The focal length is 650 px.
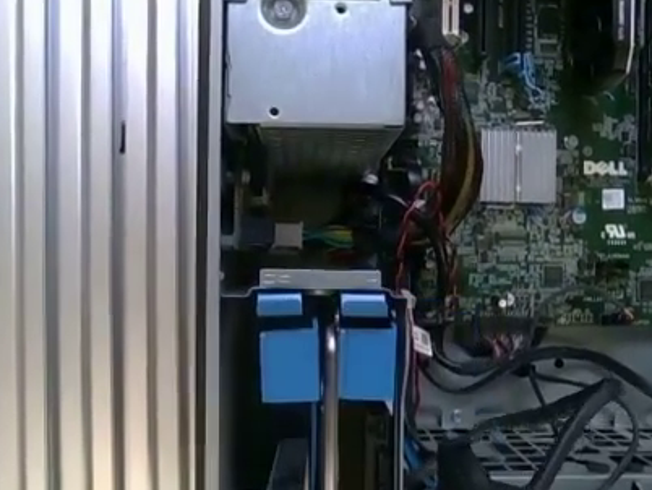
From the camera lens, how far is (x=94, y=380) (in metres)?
0.381

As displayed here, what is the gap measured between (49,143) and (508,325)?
29.2 centimetres

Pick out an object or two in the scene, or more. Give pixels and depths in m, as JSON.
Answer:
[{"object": "disk", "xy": [333, 427], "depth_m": 0.237}, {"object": "motherboard", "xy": [649, 117], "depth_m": 0.373}]

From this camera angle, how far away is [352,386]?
9.15 inches

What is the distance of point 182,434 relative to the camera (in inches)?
15.02

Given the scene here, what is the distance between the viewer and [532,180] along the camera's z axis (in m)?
0.369

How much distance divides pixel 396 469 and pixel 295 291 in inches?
3.05

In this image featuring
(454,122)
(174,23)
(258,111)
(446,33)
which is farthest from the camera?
(174,23)

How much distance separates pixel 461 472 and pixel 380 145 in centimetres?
15.2

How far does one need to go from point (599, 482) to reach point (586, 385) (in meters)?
0.091

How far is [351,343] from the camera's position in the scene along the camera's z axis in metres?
0.233

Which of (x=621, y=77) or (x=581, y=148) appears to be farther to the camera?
(x=581, y=148)

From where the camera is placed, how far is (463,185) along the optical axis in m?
0.309

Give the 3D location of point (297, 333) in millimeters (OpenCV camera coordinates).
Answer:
(-10, 32, 232)

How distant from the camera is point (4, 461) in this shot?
374mm

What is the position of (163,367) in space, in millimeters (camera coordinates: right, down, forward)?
(-98, 74, 384)

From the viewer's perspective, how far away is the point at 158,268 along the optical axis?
0.387 metres

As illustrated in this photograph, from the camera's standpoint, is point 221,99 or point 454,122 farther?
point 454,122
